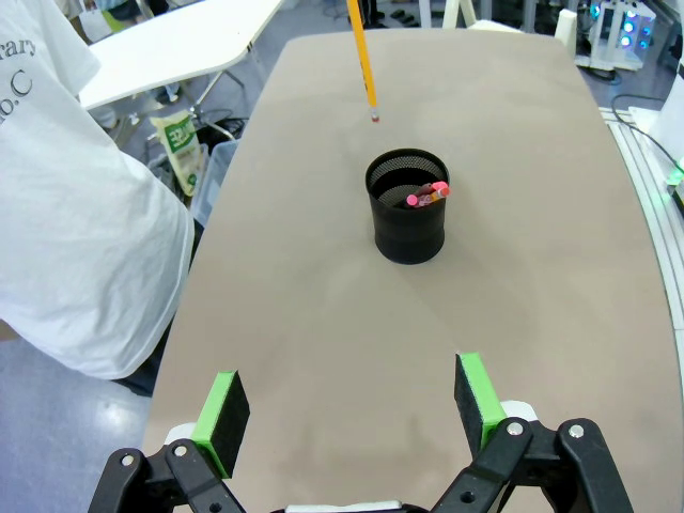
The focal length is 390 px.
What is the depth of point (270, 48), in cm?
255.8
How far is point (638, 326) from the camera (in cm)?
34.3
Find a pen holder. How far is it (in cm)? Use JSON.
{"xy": [409, 234], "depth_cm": 38.7}
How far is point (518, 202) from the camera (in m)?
0.451
